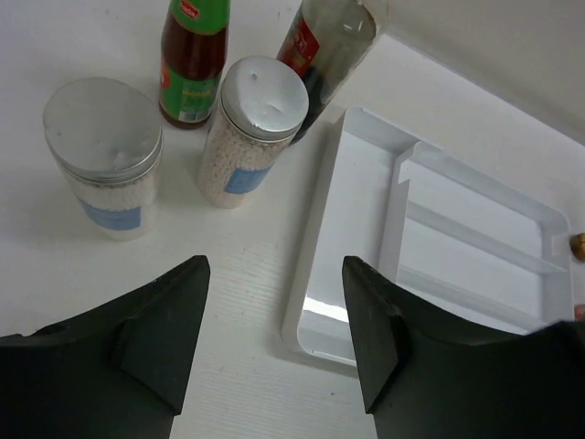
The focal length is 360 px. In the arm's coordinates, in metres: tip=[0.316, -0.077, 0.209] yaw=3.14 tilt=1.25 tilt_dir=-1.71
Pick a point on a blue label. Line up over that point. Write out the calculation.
Blue label: pixel (114, 219)
Where the gripper would land: (200, 310)
Gap right in the picture ≈ -0.075 m
Gap up in the picture ≈ 0.054 m
Picture right, in the arm's axes = (cos(yaw), sin(yaw)) = (cos(3.14), sin(3.14)) = (-1.000, 0.002)
Picture up, in the arm's axes = (-sin(yaw), cos(yaw)) = (-0.002, -1.000)
Move = gap right × picture right + gap up × picture up = -0.075 × (-1.000, 0.002) + 0.054 × (-0.002, -1.000) = (0.075, -0.054) m
Target = tip + move = (0.316, -0.077) + (0.075, -0.054) = (0.391, -0.131) m
Distance to move = √(0.075² + (-0.054)²) = 0.092 m
Already lined up (within 0.02 m)? 0.092 ≥ 0.02, so no
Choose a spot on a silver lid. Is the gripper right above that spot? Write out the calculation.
Silver lid: pixel (265, 98)
Where the gripper would land: (200, 310)
Gap right in the picture ≈ 0.009 m
Gap up in the picture ≈ 0.118 m
Picture right, in the arm's axes = (cos(yaw), sin(yaw)) = (cos(3.14), sin(3.14)) = (-1.000, 0.002)
Picture up, in the arm's axes = (-sin(yaw), cos(yaw)) = (-0.002, -1.000)
Move = gap right × picture right + gap up × picture up = 0.009 × (-1.000, 0.002) + 0.118 × (-0.002, -1.000) = (-0.009, -0.118) m
Target = tip + move = (0.316, -0.077) + (-0.009, -0.118) = (0.307, -0.195) m
Distance to move = √((-0.009)² + (-0.118)²) = 0.118 m
Lined up (within 0.02 m)? 0.118 ≥ 0.02, so no
